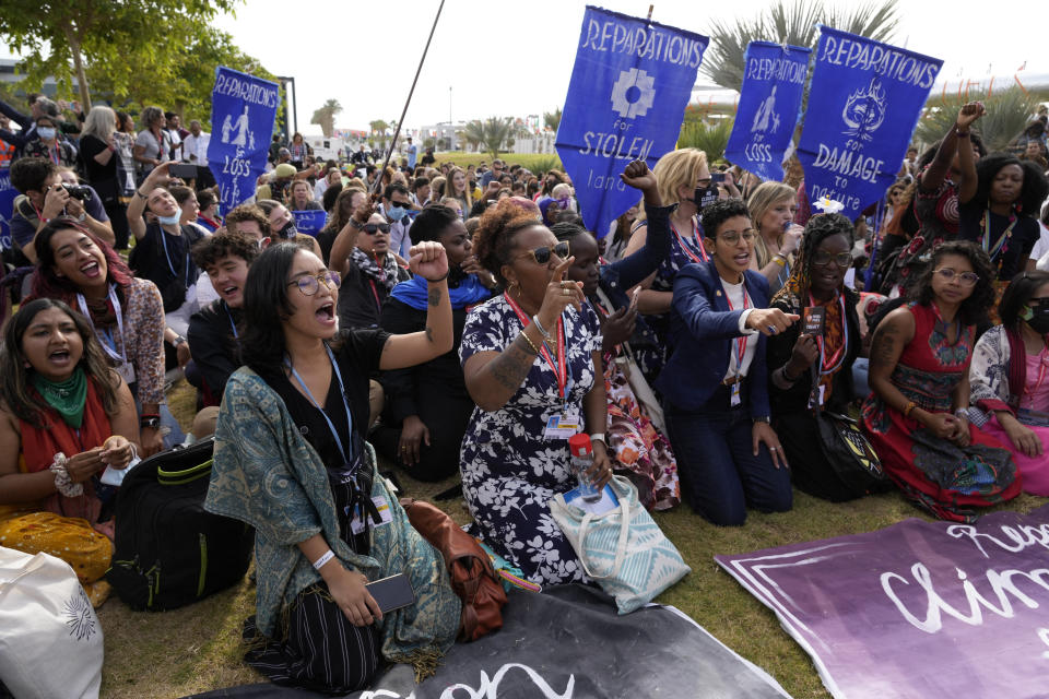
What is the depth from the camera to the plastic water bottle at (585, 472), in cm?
337.5
